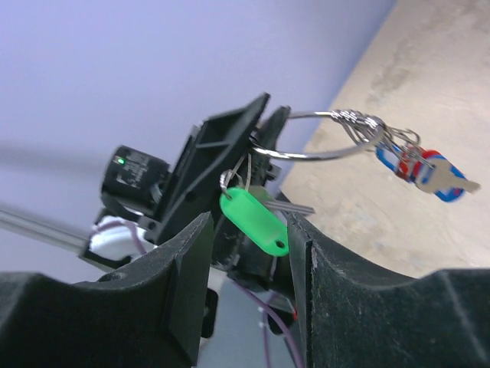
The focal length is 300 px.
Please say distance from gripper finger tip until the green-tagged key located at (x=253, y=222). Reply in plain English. The separation between the fingertips and the green-tagged key located at (x=253, y=222) measures 1.4 centimeters.
